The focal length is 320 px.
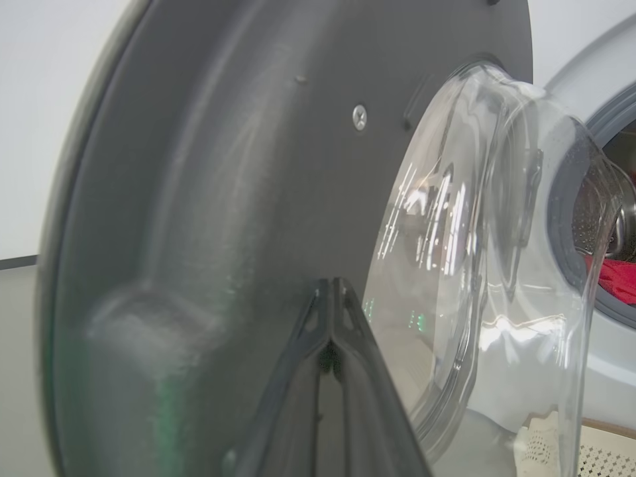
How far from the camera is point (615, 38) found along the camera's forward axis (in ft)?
1.004

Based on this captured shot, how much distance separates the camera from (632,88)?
0.311m

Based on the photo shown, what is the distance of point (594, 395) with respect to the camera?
0.424 metres

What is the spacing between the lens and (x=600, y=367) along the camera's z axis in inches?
16.24

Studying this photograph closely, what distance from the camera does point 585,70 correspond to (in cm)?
33.1

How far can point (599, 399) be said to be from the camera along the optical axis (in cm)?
42.2

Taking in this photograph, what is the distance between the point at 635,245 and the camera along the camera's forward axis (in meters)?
0.610

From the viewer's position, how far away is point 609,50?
0.312 meters
